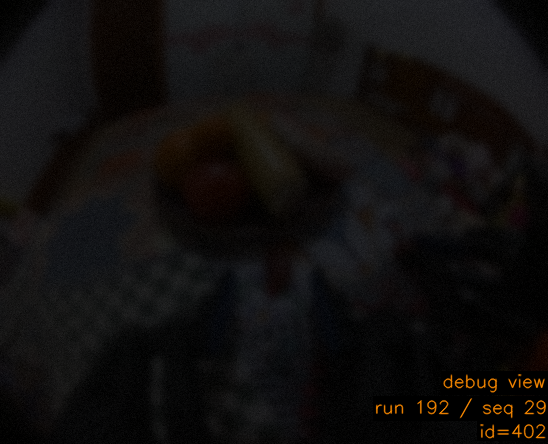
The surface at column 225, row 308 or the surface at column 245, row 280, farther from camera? surface at column 245, row 280
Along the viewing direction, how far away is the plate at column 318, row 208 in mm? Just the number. 162
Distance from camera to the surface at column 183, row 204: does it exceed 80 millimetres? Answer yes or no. Yes
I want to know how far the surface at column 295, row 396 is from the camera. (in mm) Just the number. 89
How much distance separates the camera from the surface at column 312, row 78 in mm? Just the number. 1741
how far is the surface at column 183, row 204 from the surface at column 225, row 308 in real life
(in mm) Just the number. 108
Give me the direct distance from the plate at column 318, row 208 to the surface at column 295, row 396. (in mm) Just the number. 135
